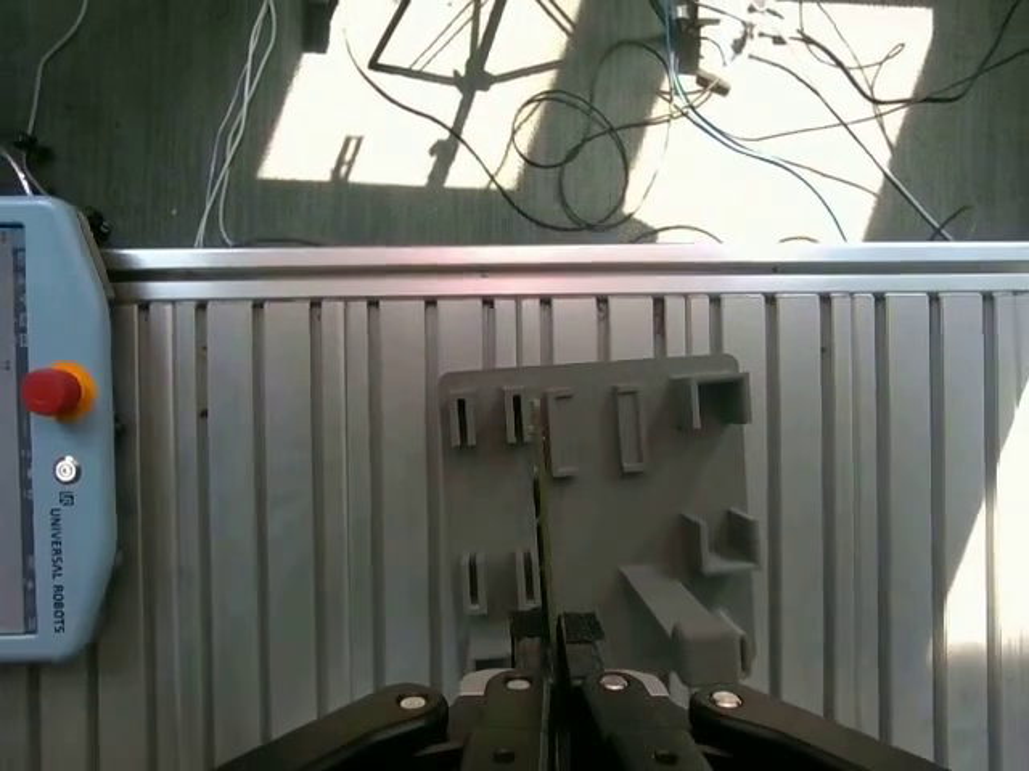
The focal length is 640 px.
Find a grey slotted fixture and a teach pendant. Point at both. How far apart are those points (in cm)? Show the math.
Grey slotted fixture: pixel (643, 466), depth ≈ 42.5 cm
Teach pendant: pixel (40, 466), depth ≈ 39.7 cm
Gap in the image plane ≈ 38.4 cm
Depth gap = 42.5 − 39.7 = 2.8 cm
Total distance = √(gap in the image plane² + depth gap²) = √(38.4² + 2.8²) = 38.5 cm
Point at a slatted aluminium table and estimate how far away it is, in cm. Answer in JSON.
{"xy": [291, 532], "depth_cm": 43.8}
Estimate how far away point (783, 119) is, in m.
1.289
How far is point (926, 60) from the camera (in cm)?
129.8
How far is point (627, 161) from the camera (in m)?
1.282
